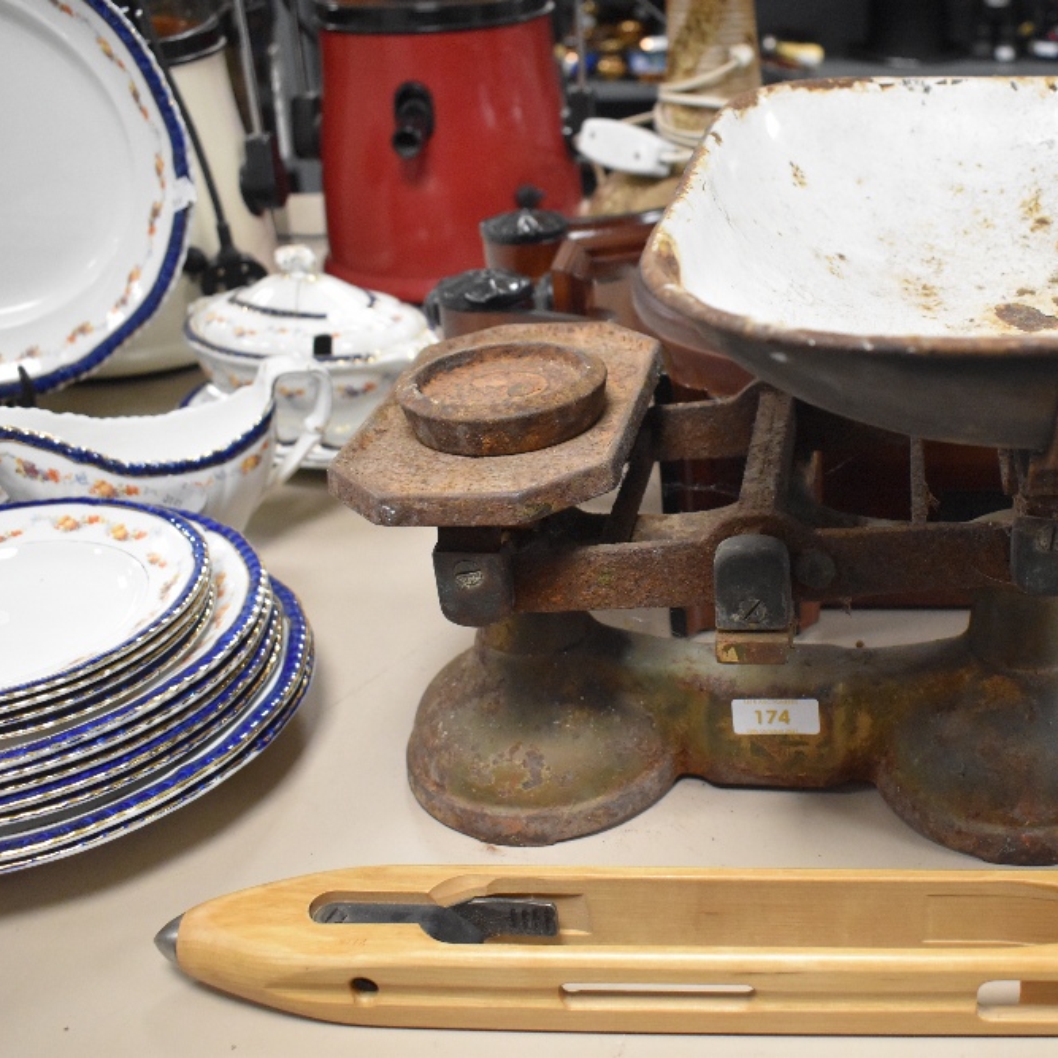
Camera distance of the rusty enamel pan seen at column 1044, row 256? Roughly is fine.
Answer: around 33 inches
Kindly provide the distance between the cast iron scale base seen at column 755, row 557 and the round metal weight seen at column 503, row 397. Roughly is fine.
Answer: around 4 inches
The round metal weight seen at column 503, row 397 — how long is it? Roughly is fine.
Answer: around 3 inches
